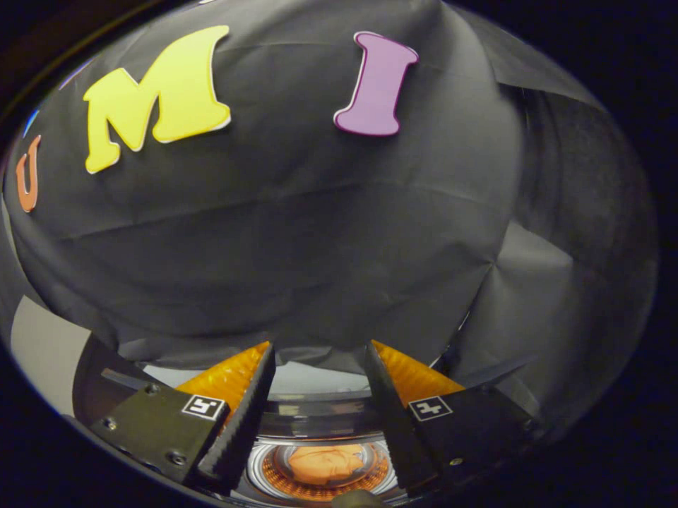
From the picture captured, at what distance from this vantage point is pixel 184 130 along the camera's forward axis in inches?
9.61

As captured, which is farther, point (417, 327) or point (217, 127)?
point (417, 327)

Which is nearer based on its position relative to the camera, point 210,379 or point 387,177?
point 210,379

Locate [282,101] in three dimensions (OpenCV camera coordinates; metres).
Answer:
(-0.080, -0.262, 0.257)

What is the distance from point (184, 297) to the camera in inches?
16.36

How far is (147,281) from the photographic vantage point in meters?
0.38

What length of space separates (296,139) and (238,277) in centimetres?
31.7

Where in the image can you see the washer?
(319,409)

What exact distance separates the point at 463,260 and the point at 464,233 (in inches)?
3.05

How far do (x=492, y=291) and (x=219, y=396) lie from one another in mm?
566

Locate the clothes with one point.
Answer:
(326,462)

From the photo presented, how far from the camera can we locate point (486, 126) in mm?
293

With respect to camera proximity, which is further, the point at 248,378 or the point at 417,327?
the point at 417,327

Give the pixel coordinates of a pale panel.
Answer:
(43, 346)

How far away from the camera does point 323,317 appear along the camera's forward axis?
0.48 metres

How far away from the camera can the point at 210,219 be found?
0.36 metres

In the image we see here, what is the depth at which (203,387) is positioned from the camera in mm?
75

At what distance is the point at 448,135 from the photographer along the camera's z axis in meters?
0.32

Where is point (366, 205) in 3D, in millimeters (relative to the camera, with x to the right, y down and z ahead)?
(50, -98, 392)

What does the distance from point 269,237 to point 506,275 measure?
1.713 ft
